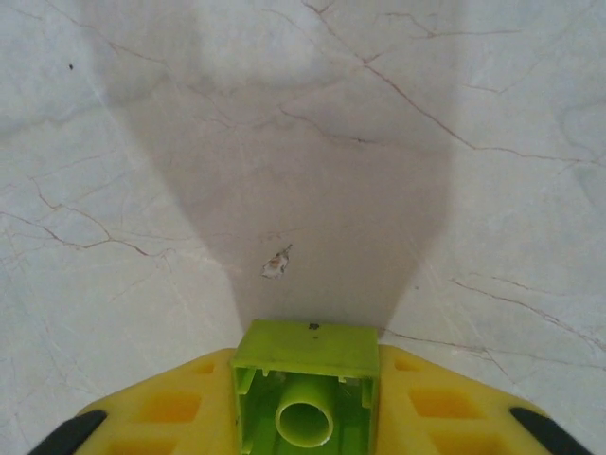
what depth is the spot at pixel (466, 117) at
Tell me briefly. The spot at pixel (466, 117) lies at roughly 8.0 centimeters from the camera.
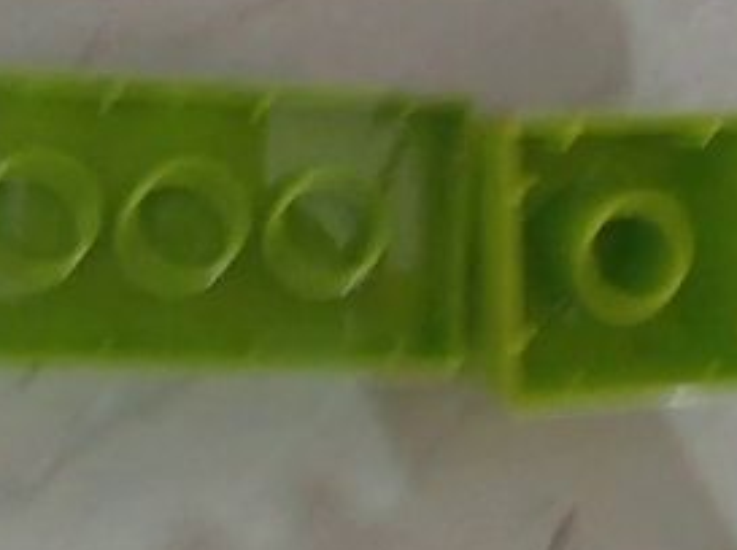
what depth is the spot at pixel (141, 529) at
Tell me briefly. The spot at pixel (141, 529) lies at roughly 13.1 centimeters from the camera.
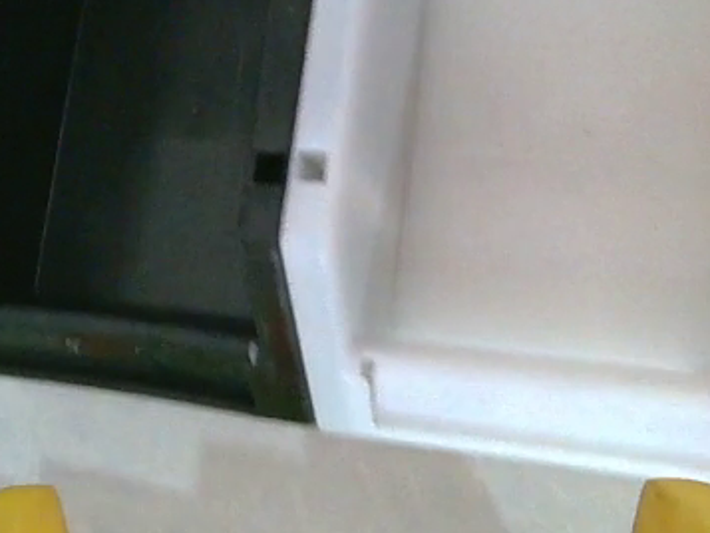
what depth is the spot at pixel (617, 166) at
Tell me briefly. The spot at pixel (617, 166) lies at roughly 22.0 centimeters from the camera.
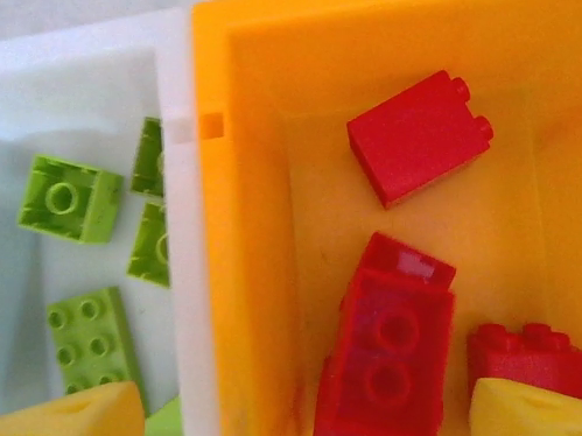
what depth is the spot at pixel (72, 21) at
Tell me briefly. The spot at pixel (72, 21) lies at roughly 22.3 centimeters from the camera.
